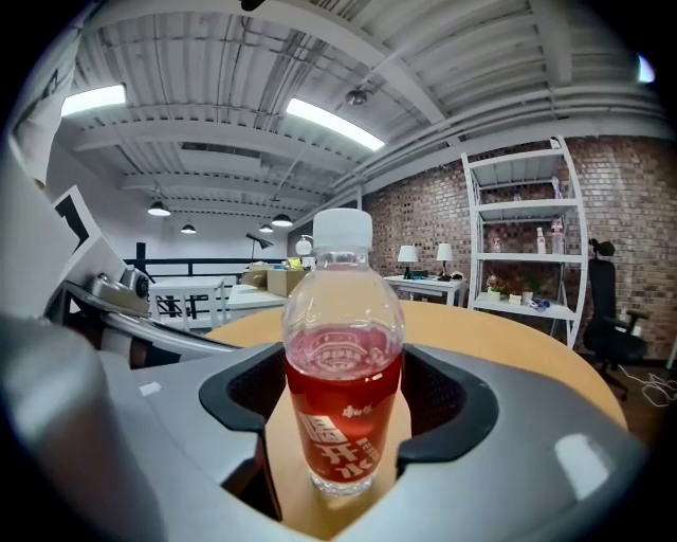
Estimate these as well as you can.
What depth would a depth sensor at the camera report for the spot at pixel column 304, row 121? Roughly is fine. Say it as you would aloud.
One hundred eighty centimetres
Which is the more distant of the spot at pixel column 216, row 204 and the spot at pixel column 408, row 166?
The spot at pixel column 216, row 204
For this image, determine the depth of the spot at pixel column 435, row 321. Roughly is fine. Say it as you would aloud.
Fifty-two centimetres
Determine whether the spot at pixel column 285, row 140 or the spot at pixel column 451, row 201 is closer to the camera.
The spot at pixel column 451, row 201
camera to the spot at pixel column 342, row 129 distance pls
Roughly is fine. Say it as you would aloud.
One hundred forty-one centimetres
